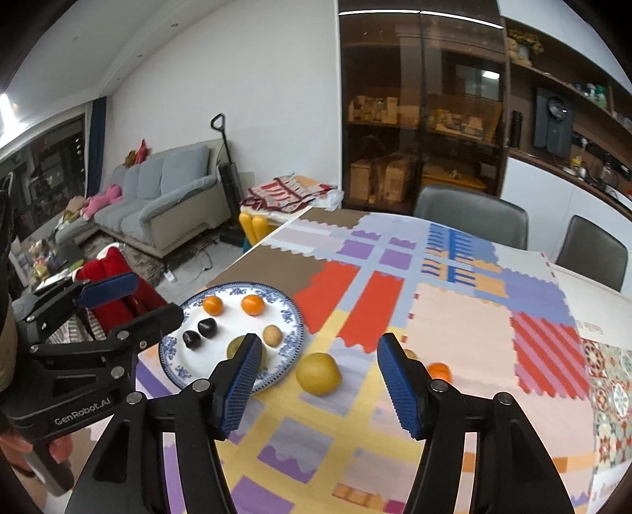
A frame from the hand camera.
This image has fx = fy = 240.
Q: In terms of depth, which comes first from the camera: the surface at (x=408, y=329) or the surface at (x=204, y=110)? Answer in a sentence.
A: Weighing the surface at (x=408, y=329) against the surface at (x=204, y=110) for camera distance, the nearer is the surface at (x=408, y=329).
Q: In terms of depth, which comes first from the camera: the surface at (x=217, y=122) or the surface at (x=404, y=297)? Answer in a sentence.
A: Weighing the surface at (x=217, y=122) against the surface at (x=404, y=297) for camera distance, the nearer is the surface at (x=404, y=297).
Q: In terms of depth, which comes first from the camera: the surface at (x=261, y=284) or the surface at (x=272, y=194)? Answer in a sentence.
A: Weighing the surface at (x=261, y=284) against the surface at (x=272, y=194) for camera distance, the nearer is the surface at (x=261, y=284).
Q: Would you say the surface at (x=392, y=294) lies more than 90 cm from where the camera is? Yes or no?
A: No.
Q: Distance from the surface at (x=272, y=194) to the surface at (x=217, y=122)? Answer in a sentence.
A: The surface at (x=272, y=194) lies at a distance from the surface at (x=217, y=122) of about 93.1 cm.
Q: Distance from the surface at (x=404, y=297) to the surface at (x=204, y=110)? Answer in a sentence.
A: Measured in 3D, the distance from the surface at (x=204, y=110) to the surface at (x=404, y=297) is 233.2 cm.
